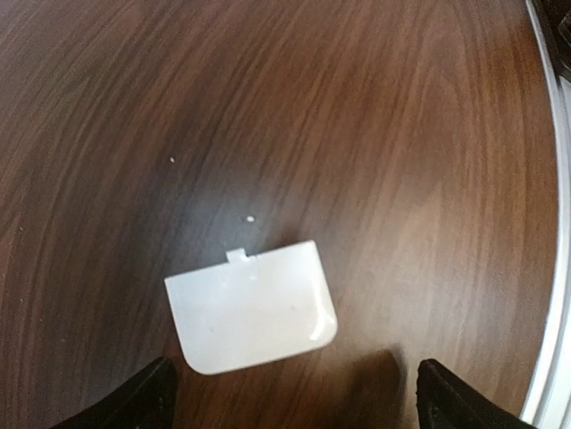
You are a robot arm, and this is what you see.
Query: What is the depth value of point (x=52, y=241)? Reply in plain English.
Result: Point (x=52, y=241) is at a depth of 10.6 centimeters.
Query: What depth does the camera see point (x=263, y=211) at? Reply in plain English.
Result: The depth at point (x=263, y=211) is 11.5 centimeters.
Query: Taking point (x=140, y=382) as the closer one, how much farther is point (x=291, y=19)? Reply in plain English.
Result: Measured from the camera, point (x=291, y=19) sits behind point (x=140, y=382) by 6.8 centimeters.
Query: Is point (x=480, y=127) out past 30 centimeters from the camera? (Y/N)
Result: N.
